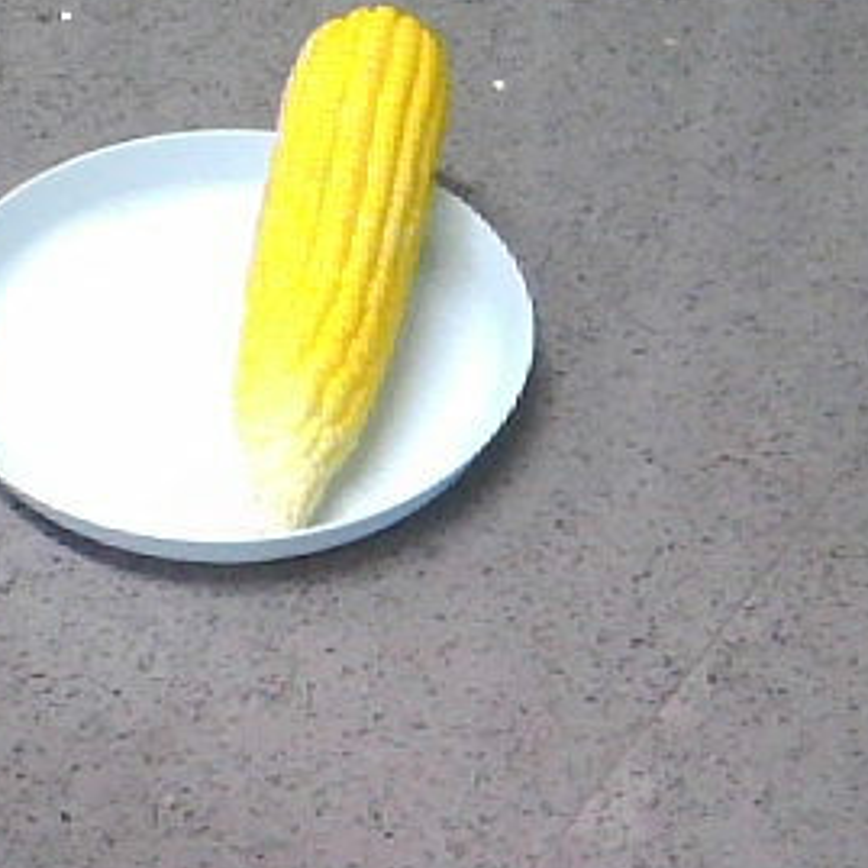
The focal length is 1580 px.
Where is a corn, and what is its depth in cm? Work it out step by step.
Pixel: (363, 104)
Edge pixels: (256, 251), (411, 282)
Size in pixels = √((411 − 256)² + (282 − 251)²) = 158 px
Physical size ≈ 4.6 cm
Depth = focal length × physical size / size in pixels = 1580 × 4.6 / 158 = 46.0 cm
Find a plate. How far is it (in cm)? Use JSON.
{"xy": [82, 311], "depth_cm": 50.5}
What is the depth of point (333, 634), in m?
0.434
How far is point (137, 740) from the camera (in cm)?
41.2
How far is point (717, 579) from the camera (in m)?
0.448
